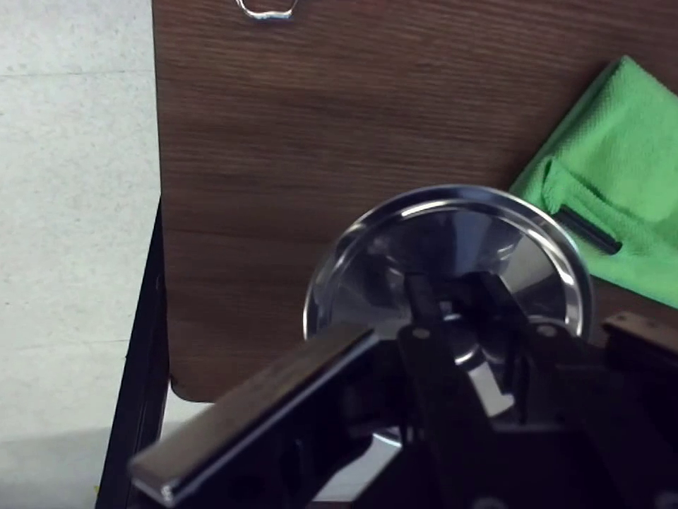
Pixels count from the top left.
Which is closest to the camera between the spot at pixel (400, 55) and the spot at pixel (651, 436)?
the spot at pixel (651, 436)
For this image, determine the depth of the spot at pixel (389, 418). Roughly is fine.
approximately 123 millimeters
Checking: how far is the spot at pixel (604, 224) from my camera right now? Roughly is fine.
approximately 278 millimeters
